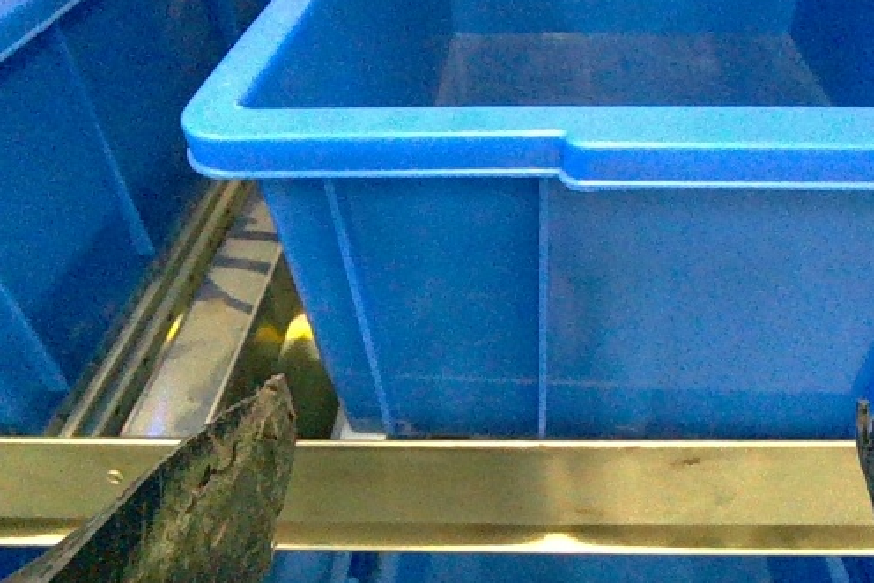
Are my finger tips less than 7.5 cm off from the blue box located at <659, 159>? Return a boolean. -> False
